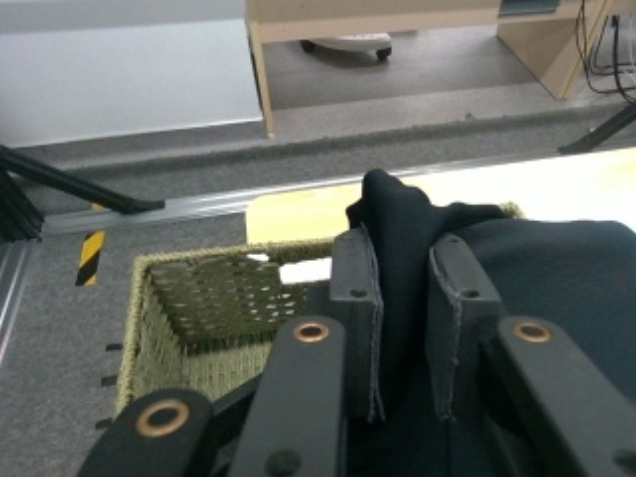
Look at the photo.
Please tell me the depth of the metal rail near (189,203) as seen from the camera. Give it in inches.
The range from the camera to the metal rail near (189,203) is 52.1 inches.

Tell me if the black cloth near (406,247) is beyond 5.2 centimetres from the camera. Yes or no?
Yes

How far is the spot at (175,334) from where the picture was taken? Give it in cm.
Along the camera's viewing axis, the spot at (175,334) is 33.2 centimetres out.

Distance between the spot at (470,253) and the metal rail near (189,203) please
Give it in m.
A string stretched from the spot at (470,253) to the metal rail near (189,203) would measure 1.301 metres.

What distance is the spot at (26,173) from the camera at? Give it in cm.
In camera coordinates, the spot at (26,173) has a depth of 115.3 centimetres.

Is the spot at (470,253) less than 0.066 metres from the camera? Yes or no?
No

